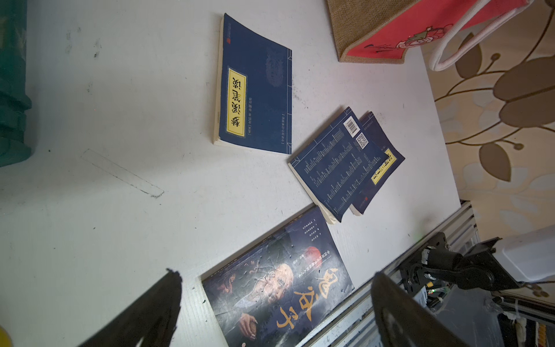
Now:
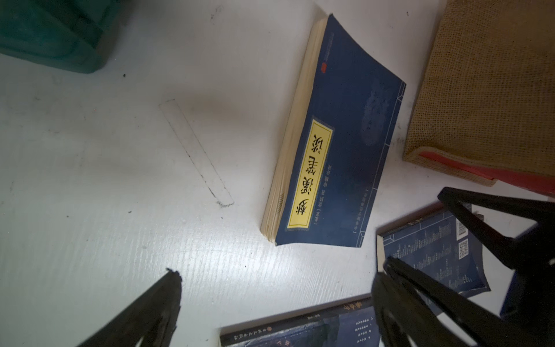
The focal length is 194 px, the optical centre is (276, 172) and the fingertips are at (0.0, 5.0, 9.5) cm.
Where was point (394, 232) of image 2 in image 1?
[298, 156]
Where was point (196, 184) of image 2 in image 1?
[130, 191]
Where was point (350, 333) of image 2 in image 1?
[302, 237]
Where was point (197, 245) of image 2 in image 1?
[151, 229]
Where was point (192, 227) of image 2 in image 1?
[142, 219]
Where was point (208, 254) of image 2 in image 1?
[163, 232]
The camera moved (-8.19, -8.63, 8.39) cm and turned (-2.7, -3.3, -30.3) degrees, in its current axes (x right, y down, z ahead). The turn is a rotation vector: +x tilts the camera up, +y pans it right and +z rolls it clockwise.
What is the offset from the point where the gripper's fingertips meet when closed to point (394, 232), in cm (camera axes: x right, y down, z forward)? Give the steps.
Match in image 1: (298, 156)
Lens distortion: small
Corrected for the turn = (298, 156) rotated by (2.7, 3.3, 30.3) degrees = (317, 163)
Disparity in x = 317 - 394 = -77 px
Pixels from centre = 317 - 276 = 41 px
Depth = (focal length * move right - pixels from centre * move ahead) / disparity = (194 * (-8.19) - 41 * 8.39) / (-77) = (-1588.86 - 343.99) / (-77) = -1932.85 / (-77) = 25.1 cm
Right of the camera: about 15.2 cm
Down from the camera: about 7.3 cm
Offset = (right, down, depth) - fingertips = (15.2, 7.3, 25.1) - (0.0, 5.0, 9.5) = (15.2, 2.3, 15.6) cm
Between the fingers? no
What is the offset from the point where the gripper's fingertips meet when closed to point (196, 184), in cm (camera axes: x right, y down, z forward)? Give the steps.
Match in image 1: (130, 191)
Lens distortion: small
Corrected for the turn = (130, 191) rotated by (2.7, 3.3, 30.3) degrees = (158, 111)
Disparity in y = 111 - 184 = -73 px
Pixels from centre = 111 - 172 = -61 px
Depth = (focal length * move down - pixels from centre * move ahead) / disparity = (194 * (-8.63) - (-61) * 8.39) / (-73) = (-1674.22 - (-511.79)) / (-73) = -1162.43 / (-73) = 15.9 cm
Right of the camera = (x - centre x) * depth / focal length = (196 - 276) * 15.9 / 194 = -6.6 cm
Down from the camera = (y - centre y) * depth / focal length = (184 - 172) * 15.9 / 194 = 1.0 cm
Offset = (right, down, depth) - fingertips = (-6.6, 1.0, 15.9) - (0.0, 5.0, 9.5) = (-6.6, -4.0, 6.4) cm
Between the fingers? no
